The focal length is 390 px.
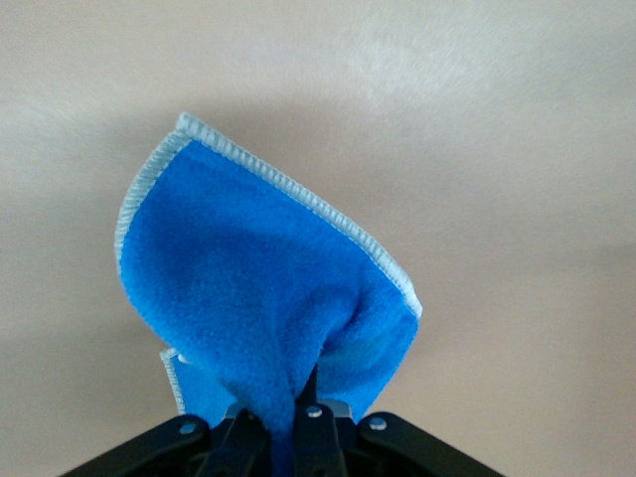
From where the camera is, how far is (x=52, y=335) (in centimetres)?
28.1

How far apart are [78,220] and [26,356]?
0.407 feet

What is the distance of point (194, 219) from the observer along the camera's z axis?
0.130m

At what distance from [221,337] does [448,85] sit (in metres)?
0.192

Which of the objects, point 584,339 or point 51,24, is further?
point 584,339

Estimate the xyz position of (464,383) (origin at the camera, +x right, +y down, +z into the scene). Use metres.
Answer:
(0.110, 0.109, 0.292)

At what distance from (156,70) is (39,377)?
0.249 meters

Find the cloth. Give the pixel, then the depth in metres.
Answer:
(264, 287), 0.125 metres

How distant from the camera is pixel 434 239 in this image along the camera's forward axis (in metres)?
0.253

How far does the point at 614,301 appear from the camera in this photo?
267 millimetres

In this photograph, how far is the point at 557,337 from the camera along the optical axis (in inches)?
10.94

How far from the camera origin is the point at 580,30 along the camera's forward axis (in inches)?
8.31

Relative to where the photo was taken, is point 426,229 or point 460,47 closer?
point 460,47

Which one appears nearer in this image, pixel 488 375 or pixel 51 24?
pixel 51 24

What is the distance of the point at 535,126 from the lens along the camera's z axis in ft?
0.750

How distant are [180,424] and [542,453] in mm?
329

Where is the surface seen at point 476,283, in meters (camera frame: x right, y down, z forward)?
(0.108, 0.030, 0.264)

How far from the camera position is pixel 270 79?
8.71 inches
